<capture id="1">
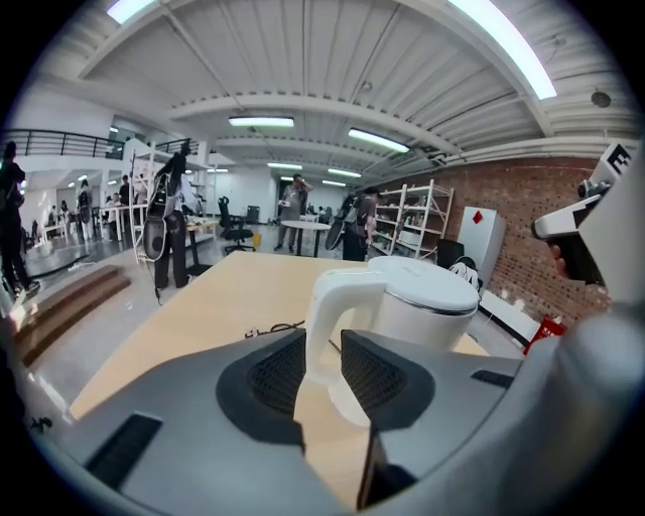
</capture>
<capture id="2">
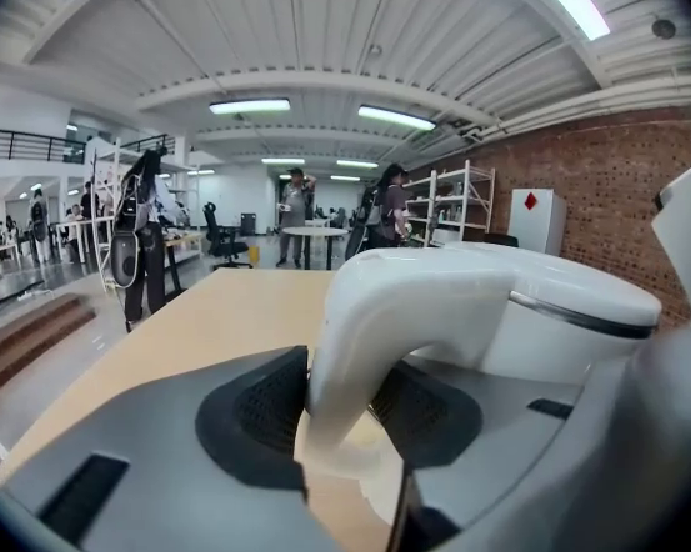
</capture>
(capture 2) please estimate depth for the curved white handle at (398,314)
Approx. 0.2 feet
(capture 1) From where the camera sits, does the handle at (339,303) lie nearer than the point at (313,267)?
Yes
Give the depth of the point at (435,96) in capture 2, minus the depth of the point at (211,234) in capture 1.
-5.6 feet
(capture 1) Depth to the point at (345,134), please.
Approx. 9.6 feet
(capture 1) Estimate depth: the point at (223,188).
Approx. 15.9 feet
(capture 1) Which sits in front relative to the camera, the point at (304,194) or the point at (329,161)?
The point at (304,194)
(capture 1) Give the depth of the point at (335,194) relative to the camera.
Approx. 17.3 feet
